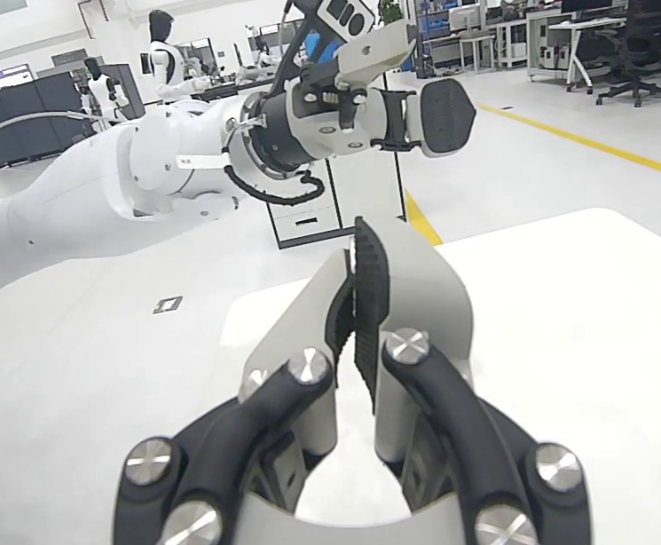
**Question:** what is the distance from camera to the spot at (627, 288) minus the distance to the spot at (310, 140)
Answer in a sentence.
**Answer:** The spot at (627, 288) sits 16.7cm further back.

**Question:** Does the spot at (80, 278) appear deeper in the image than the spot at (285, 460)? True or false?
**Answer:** true

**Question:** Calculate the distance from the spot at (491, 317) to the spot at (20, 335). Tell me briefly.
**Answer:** About 251.1cm, straight-line.

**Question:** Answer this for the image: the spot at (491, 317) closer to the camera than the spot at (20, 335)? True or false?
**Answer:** true

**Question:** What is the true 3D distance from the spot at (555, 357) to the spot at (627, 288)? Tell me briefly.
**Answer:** Roughly 14.3cm.

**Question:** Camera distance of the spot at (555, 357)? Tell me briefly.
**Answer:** Around 40.4cm.

